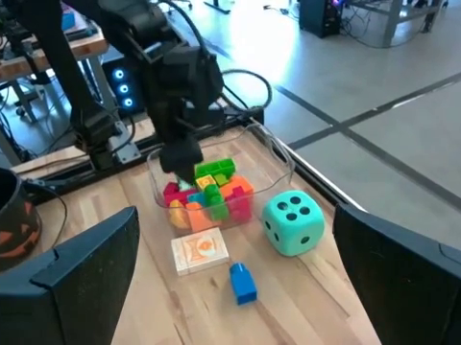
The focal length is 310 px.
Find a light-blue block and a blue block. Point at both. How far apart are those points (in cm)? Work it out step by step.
Light-blue block: pixel (294, 219), depth ~ 50.6 cm
Blue block: pixel (242, 283), depth ~ 48.0 cm
Gap across the image ~ 12.7 cm
Depth gap = 50.6 - 48.0 = 2.6 cm
Total distance = sqrt(gap across the image**2 + depth gap**2) = sqrt(12.7**2 + 2.6**2) = 13.0 cm
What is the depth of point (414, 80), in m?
2.590
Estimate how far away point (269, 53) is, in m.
3.342
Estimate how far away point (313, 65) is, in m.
3.010
